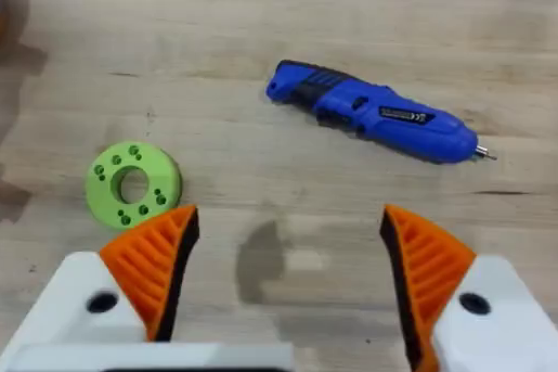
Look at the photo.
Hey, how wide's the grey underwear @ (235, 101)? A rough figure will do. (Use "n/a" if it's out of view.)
n/a
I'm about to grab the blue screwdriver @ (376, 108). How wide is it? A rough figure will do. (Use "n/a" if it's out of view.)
Around 49 millimetres
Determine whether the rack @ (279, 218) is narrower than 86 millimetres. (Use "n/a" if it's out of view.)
n/a
